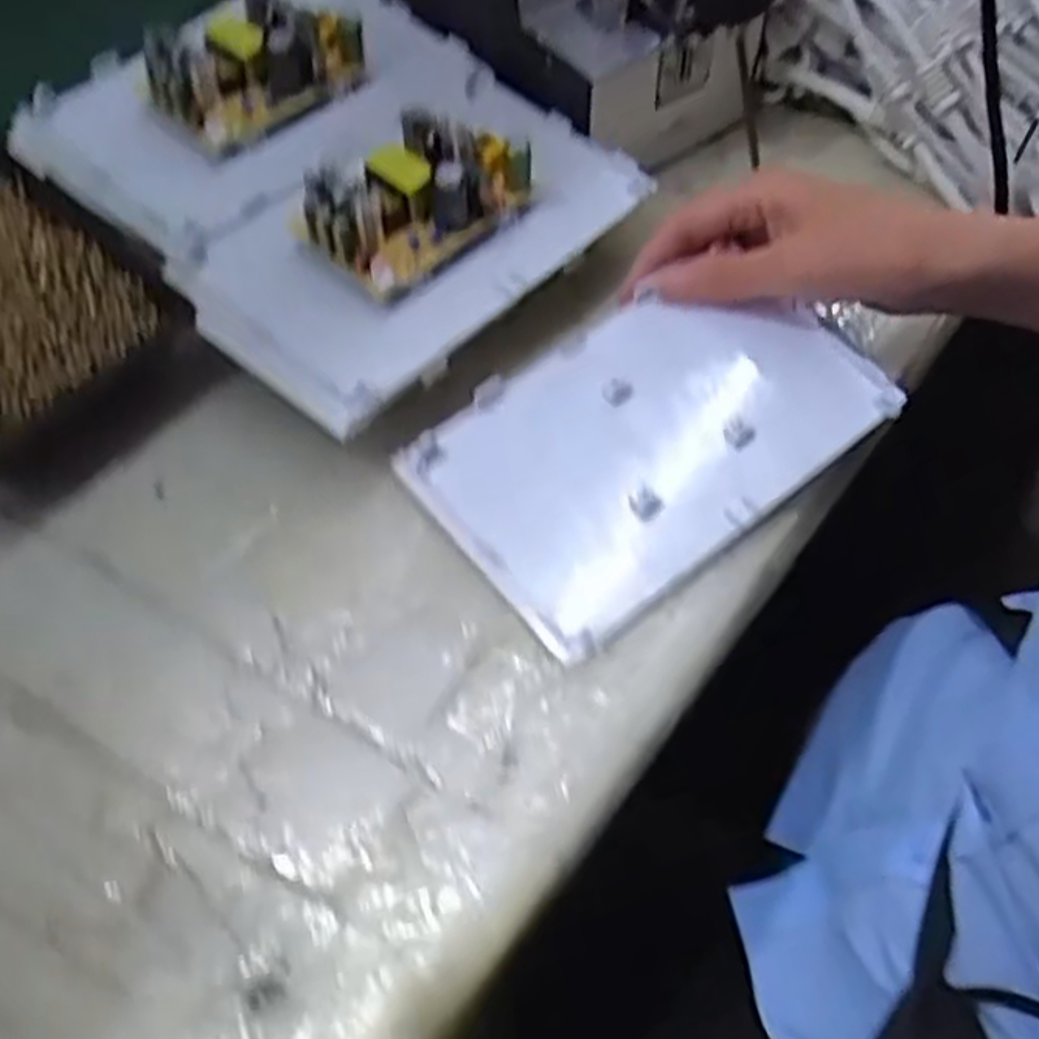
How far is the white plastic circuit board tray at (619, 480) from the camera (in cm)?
46.3
